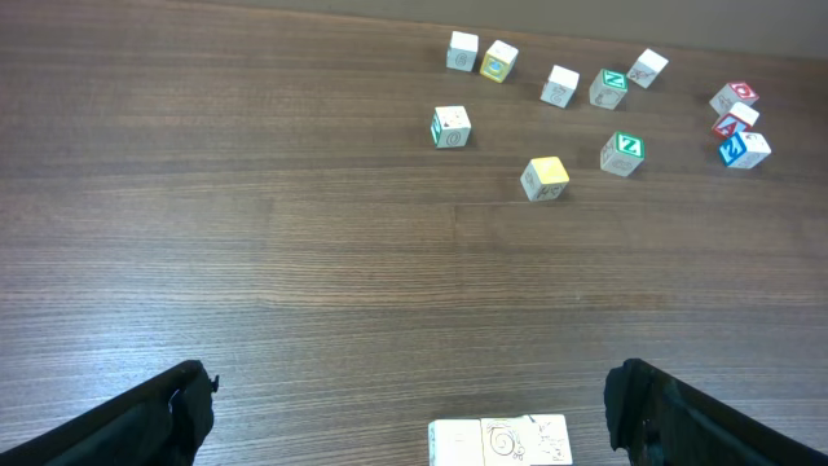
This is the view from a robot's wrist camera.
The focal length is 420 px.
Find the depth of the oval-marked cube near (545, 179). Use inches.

15.3 in

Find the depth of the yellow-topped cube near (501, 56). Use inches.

18.6 in

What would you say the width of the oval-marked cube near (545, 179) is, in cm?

4.2 cm

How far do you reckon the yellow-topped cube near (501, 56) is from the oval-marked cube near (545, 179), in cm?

17.4 cm

